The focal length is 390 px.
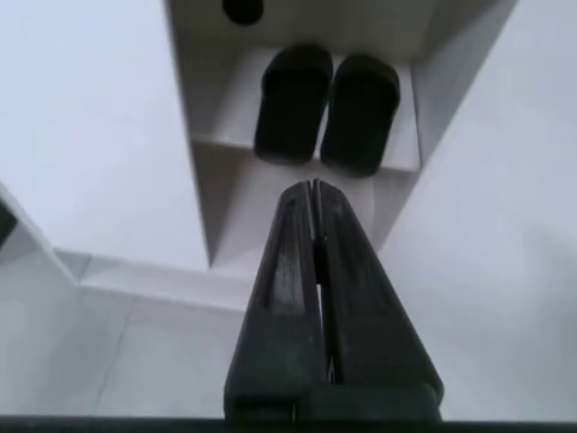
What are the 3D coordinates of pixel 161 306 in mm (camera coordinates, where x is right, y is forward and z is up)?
(-267, 823, -189)

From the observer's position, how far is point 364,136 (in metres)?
0.537

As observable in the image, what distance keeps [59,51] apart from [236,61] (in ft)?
1.075

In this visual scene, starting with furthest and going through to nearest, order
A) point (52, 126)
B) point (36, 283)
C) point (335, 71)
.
point (36, 283) → point (335, 71) → point (52, 126)

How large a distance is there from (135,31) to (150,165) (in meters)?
0.170

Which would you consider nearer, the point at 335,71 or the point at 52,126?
the point at 52,126

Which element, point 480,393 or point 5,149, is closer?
point 5,149

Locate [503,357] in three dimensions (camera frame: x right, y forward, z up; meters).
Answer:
(0.429, 0.785, -0.283)

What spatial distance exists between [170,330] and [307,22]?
0.628 metres

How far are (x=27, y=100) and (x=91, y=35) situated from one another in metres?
0.132

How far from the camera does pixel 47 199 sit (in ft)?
1.805

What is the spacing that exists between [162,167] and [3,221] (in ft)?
1.822

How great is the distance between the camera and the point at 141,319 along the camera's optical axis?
80.6 centimetres

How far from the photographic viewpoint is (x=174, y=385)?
2.432ft

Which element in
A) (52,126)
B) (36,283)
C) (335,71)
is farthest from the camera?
(36,283)

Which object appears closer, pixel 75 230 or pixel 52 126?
pixel 52 126

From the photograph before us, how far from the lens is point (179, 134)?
0.426m

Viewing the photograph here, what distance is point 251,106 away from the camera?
60.9 centimetres

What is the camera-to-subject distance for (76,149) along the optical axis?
0.462 metres

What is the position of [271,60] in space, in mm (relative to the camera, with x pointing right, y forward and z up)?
(-29, 640, 254)

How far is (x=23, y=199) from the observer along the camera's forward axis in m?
0.555

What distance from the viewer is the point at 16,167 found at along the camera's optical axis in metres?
0.504

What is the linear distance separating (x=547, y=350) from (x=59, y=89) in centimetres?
93.9
